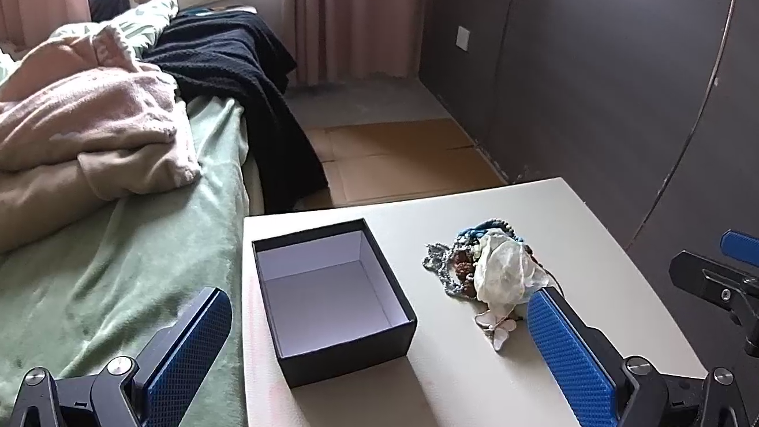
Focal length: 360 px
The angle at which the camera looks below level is 43 degrees.
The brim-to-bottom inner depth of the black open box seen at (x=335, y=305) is 2 inches.
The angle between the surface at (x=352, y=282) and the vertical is 87 degrees.
